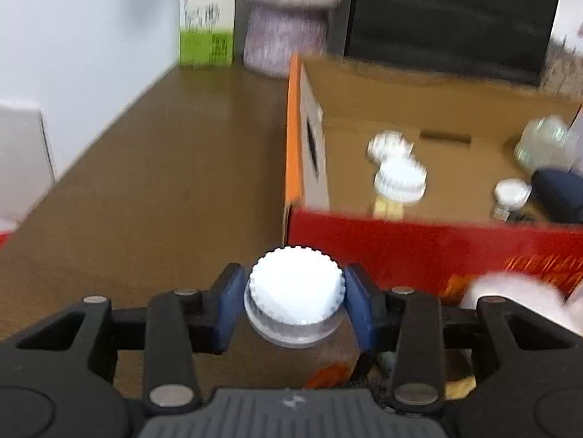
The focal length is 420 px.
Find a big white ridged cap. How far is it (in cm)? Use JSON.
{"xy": [294, 289], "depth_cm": 12.8}
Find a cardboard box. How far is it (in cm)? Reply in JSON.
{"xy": [462, 125], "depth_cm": 41.0}
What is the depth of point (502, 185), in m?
0.334
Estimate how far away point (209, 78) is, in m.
0.507
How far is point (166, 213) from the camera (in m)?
0.285
